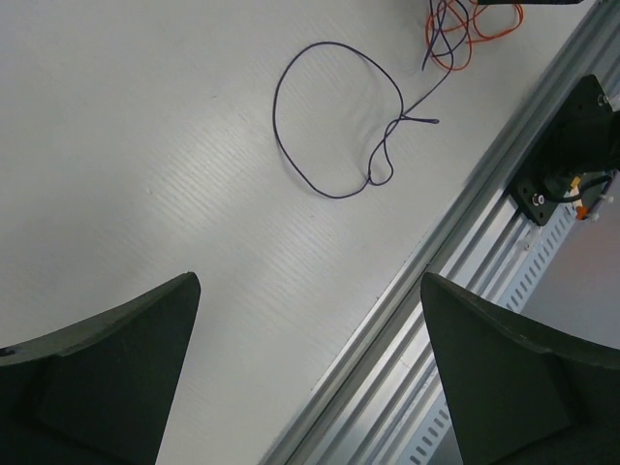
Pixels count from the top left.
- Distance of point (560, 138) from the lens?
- Approximately 0.431 m
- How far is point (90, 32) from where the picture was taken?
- Approximately 0.249 m
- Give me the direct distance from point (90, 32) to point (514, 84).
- Approximately 0.408 m
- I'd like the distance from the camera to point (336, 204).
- Approximately 0.332 m
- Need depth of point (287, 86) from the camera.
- Approximately 0.307 m
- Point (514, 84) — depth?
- Approximately 0.416 m
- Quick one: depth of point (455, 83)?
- Approximately 0.380 m
